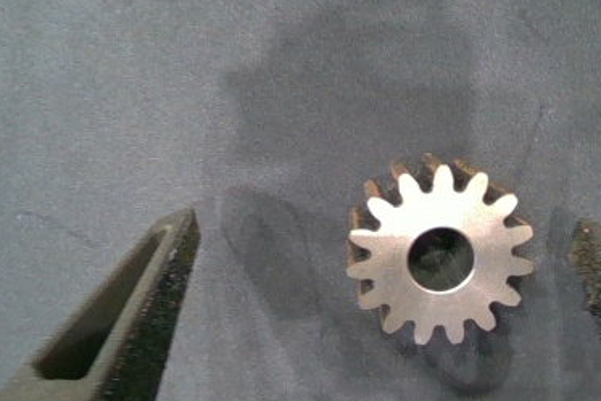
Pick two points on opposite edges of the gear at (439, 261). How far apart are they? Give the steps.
Real span ≈ 3.8 cm
Edge pixels: (439, 161), (439, 324)
Span in the image = 324 − 161 = 163 px
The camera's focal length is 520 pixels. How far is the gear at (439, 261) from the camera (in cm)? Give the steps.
Depth = focal length × real span ÷ span in the image = 520 × 3.8 ÷ 163 = 12.1 cm
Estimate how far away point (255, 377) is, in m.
0.15
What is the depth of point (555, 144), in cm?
13.5
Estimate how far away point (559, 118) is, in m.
0.13
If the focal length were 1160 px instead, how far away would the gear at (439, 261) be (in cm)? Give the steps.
Depth = focal length × real span ÷ span in the image = 1160 × 3.8 ÷ 163 = 27.0 cm
